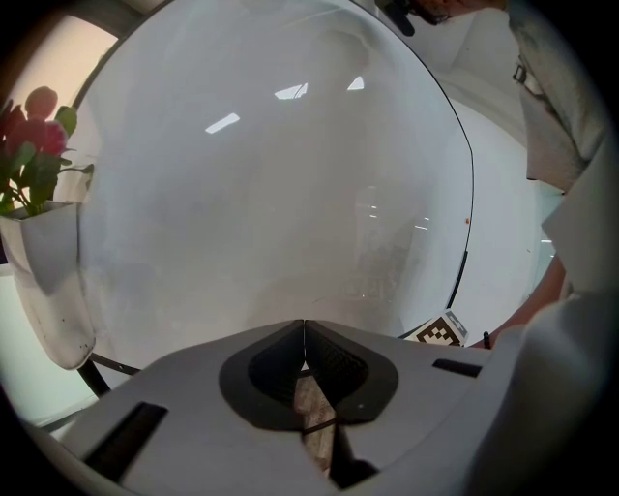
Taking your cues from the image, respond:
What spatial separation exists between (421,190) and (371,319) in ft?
0.86

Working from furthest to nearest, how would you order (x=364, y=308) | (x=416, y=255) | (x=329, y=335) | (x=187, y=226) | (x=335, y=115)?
(x=416, y=255), (x=364, y=308), (x=335, y=115), (x=187, y=226), (x=329, y=335)

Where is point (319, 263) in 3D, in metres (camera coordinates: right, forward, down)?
(0.012, 0.165, 0.017)

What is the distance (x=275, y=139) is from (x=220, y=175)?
61mm

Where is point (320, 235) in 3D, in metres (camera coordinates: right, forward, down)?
(0.012, 0.158, -0.013)

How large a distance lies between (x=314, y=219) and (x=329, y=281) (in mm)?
78

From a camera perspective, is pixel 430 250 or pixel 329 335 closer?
pixel 329 335

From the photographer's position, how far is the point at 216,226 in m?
0.11

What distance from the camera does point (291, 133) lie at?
0.395ft

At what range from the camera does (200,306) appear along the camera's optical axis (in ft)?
0.39

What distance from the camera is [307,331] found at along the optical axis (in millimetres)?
97

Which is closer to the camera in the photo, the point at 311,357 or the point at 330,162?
the point at 311,357

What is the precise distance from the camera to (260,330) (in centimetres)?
8.7

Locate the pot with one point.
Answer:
(44,282)

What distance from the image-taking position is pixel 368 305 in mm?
225

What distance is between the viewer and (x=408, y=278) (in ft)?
0.88

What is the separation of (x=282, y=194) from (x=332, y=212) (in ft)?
0.19

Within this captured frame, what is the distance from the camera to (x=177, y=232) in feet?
0.33
